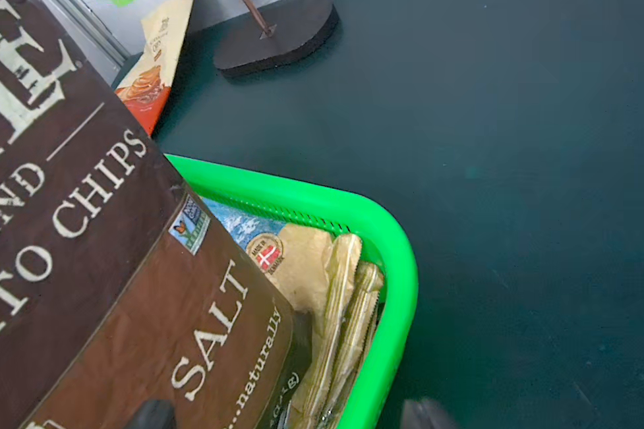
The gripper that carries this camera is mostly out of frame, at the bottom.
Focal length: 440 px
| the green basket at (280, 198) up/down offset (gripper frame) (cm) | down 8 |
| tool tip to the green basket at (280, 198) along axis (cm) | 24 |
